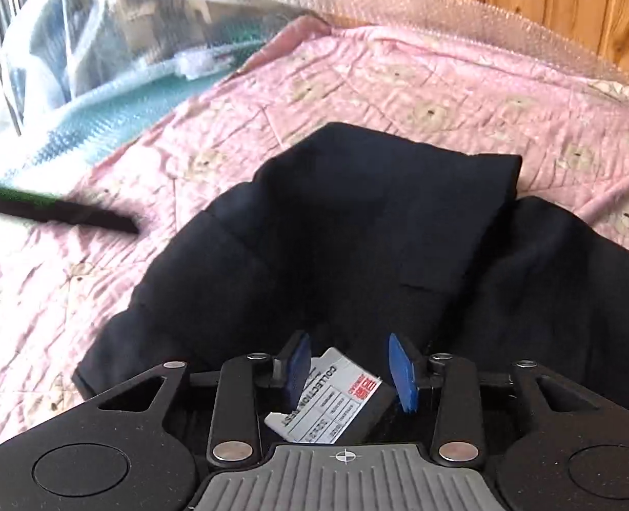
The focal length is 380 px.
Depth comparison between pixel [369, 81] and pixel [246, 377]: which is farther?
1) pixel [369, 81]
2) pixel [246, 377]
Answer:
1)
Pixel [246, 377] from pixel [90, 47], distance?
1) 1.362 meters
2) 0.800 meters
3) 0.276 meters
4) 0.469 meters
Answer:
2)
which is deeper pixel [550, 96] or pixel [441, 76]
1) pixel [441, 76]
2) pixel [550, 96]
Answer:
1)
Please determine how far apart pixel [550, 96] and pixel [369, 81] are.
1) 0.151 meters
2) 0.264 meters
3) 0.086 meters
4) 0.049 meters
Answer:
2)
